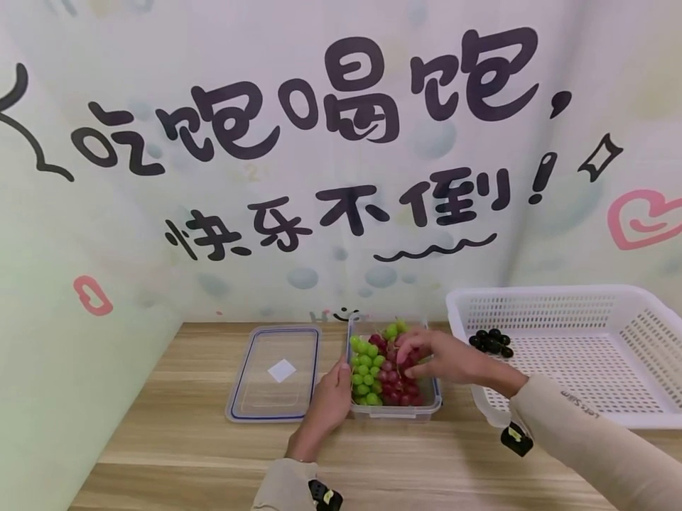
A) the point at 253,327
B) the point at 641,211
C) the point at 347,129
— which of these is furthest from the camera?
the point at 253,327

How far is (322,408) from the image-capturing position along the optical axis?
0.462 meters

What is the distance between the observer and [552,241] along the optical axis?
56.4 cm

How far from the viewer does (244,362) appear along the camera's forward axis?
647mm

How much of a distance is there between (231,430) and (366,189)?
469 millimetres

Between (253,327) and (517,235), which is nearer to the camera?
(517,235)

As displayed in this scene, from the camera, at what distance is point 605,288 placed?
0.597 metres

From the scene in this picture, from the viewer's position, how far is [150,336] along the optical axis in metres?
0.668

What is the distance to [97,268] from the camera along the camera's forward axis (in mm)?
563

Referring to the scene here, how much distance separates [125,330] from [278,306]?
0.286 meters

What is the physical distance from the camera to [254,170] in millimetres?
484

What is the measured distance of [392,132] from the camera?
445 millimetres

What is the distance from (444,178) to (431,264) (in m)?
0.179

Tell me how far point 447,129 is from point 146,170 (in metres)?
0.421

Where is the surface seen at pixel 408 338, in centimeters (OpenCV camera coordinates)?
(9.9, 13.5, 49.5)

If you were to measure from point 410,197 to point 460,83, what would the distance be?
0.172 metres

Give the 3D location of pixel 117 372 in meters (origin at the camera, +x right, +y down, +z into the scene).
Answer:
(-0.419, 0.241, 0.637)

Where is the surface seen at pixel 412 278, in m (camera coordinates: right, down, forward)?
(0.132, 0.046, 0.625)

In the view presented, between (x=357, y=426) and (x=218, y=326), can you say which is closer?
(x=357, y=426)

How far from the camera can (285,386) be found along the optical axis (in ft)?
1.972

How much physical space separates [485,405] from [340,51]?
52.2 cm

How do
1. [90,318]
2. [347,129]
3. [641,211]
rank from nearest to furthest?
1. [347,129]
2. [641,211]
3. [90,318]

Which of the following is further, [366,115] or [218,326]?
[218,326]
